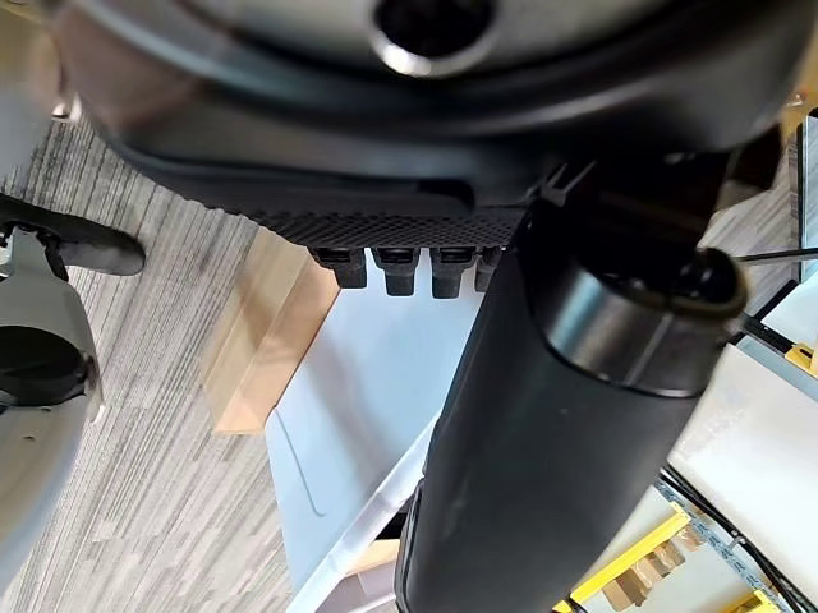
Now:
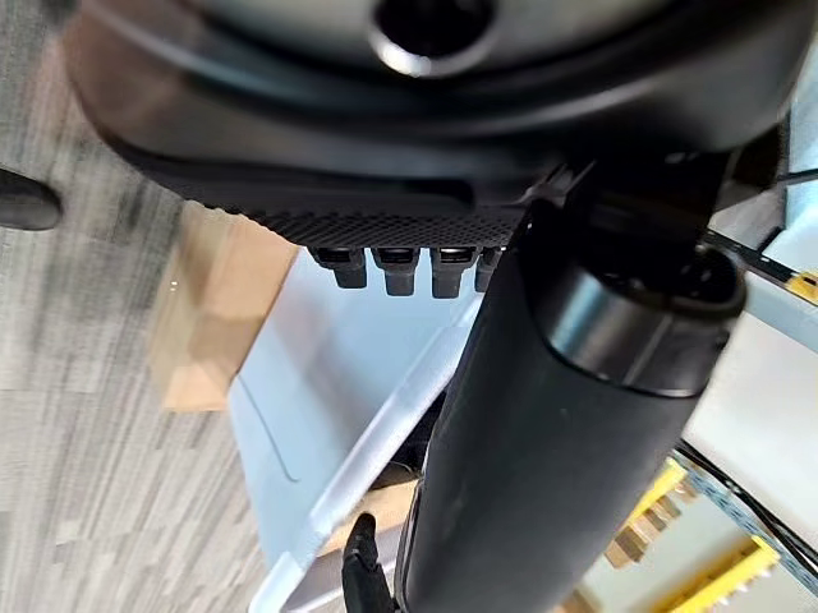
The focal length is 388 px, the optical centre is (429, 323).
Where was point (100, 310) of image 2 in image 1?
[164, 339]
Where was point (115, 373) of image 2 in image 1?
[169, 392]
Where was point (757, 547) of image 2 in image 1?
[758, 601]
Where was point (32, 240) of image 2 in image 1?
[117, 281]
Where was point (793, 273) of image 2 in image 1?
[791, 345]
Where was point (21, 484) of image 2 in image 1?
[71, 485]
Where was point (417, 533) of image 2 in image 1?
on the gripper
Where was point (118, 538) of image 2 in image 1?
[147, 539]
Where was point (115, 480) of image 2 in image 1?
[153, 487]
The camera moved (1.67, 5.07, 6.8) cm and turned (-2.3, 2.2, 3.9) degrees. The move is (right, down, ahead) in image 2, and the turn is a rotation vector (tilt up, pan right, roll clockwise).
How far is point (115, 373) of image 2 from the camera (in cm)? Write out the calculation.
Match in image 1: (169, 392)
Lens distortion: small
Corrected for the turn = (169, 392) rotated by (2.3, -2.2, -3.9) degrees = (154, 396)
Shift in x = 154 - 115 = 39 px
Pixels from centre = 154 - 429 = -275 px
Depth = (focal length · move right - pixels from centre · move ahead) / shift = (388 · 1.67 - (-275) · 6.8) / 39 = (647.96 - (-1870)) / 39 = 2517.96 / 39 = 64.6 cm
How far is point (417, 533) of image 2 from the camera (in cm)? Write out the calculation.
Match in image 1: it moves with the camera, so can't triangulate
Depth by eye ≈ 8.9 cm
